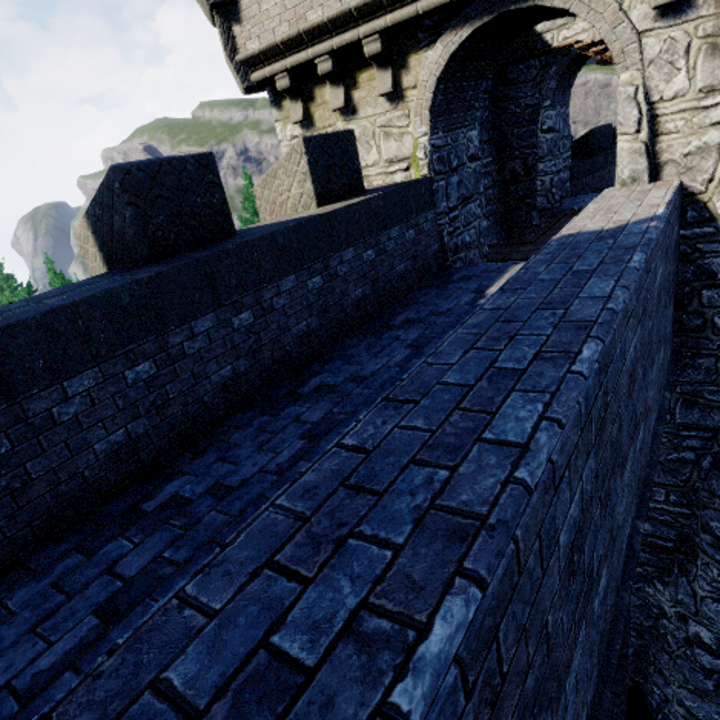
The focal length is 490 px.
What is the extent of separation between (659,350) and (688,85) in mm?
3641

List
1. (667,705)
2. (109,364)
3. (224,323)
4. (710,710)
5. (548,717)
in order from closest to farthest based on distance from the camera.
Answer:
(548,717) < (109,364) < (224,323) < (710,710) < (667,705)

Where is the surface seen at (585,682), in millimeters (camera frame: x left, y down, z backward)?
(-1366, 1968, -2994)

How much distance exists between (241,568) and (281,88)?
9.75m

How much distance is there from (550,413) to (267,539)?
1.32 meters

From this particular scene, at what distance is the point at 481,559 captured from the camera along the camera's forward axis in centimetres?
152

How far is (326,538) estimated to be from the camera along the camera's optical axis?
5.68 ft

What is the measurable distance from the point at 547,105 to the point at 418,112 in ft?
26.1

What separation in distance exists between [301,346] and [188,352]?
169 centimetres

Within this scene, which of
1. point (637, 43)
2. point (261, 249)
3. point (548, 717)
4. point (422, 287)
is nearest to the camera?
point (548, 717)

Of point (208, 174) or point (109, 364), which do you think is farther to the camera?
point (208, 174)

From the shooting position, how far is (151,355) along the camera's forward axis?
4.44 m

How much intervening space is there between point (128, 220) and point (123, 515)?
9.45 feet

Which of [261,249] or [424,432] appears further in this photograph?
[261,249]

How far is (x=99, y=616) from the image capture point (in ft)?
9.79

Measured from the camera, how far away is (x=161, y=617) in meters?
1.53

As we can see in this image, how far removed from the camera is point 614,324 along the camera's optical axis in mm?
3061

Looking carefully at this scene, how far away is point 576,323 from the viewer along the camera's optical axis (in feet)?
10.2

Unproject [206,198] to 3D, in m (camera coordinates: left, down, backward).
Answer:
(1.77, -1.84, -5.62)

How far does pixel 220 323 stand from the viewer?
508 cm

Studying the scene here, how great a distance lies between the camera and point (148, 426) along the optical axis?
4438 mm

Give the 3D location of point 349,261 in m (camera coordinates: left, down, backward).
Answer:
(0.17, -1.35, -6.90)

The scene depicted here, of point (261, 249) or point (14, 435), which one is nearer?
point (14, 435)
